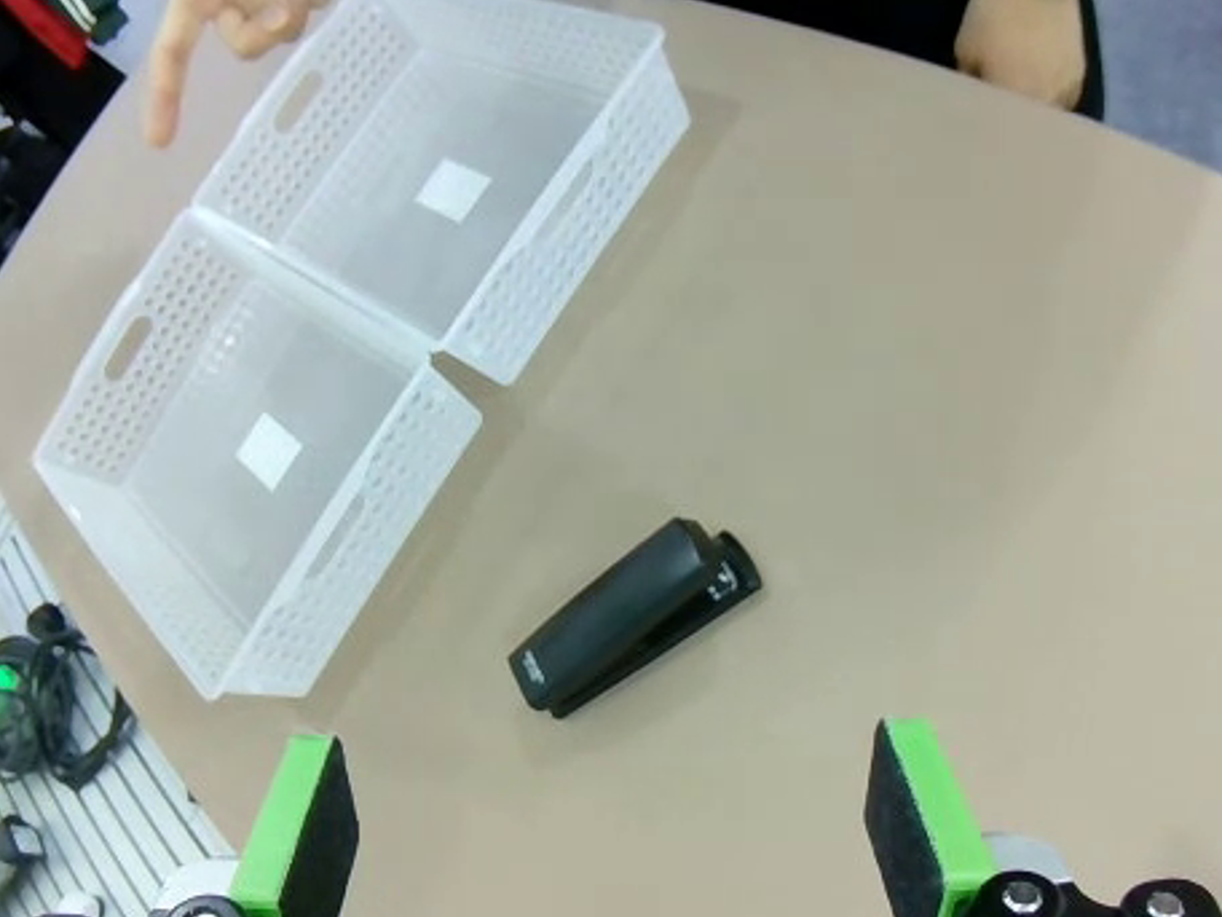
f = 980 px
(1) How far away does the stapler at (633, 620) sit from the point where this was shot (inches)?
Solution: 16.6 inches
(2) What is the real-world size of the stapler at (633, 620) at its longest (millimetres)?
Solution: 119 millimetres
